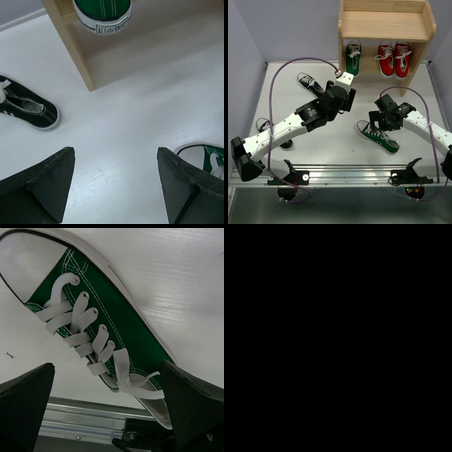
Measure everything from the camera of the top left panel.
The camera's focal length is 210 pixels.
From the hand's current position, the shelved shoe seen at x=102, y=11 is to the left.
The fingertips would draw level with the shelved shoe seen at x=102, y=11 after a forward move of fifteen centimetres.
